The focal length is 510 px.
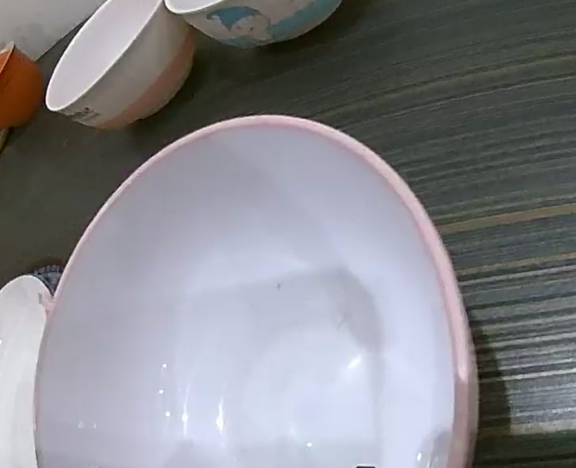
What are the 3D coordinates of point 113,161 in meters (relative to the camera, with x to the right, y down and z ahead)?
(-0.124, -0.054, 0.345)

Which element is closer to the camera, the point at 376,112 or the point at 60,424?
the point at 60,424

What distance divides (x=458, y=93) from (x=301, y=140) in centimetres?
10.6

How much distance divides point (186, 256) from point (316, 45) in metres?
0.15

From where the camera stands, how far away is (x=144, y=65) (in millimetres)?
284

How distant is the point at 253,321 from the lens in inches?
7.31

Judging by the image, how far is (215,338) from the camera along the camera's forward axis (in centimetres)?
18.9

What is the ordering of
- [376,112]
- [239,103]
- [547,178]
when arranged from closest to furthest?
[547,178] < [376,112] < [239,103]

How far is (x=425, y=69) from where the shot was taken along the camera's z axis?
0.23m

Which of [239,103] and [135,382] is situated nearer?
[135,382]

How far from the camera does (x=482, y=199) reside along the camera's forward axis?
183 mm

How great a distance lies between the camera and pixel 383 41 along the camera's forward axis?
24.7 centimetres

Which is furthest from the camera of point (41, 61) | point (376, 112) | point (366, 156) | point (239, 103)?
point (41, 61)

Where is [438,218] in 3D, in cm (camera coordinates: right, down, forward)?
(5.7, -0.7, 19.0)

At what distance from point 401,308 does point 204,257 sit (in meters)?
0.07

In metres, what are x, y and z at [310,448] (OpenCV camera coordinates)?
(0.006, 0.075, 0.168)

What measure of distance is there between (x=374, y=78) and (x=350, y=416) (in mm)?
158

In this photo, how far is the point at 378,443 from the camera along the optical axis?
0.15 metres

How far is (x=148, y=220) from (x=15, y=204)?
340 mm

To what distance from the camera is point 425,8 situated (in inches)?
9.59

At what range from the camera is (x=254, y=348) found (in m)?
0.19

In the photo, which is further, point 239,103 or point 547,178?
point 239,103

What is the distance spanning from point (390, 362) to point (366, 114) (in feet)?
0.41
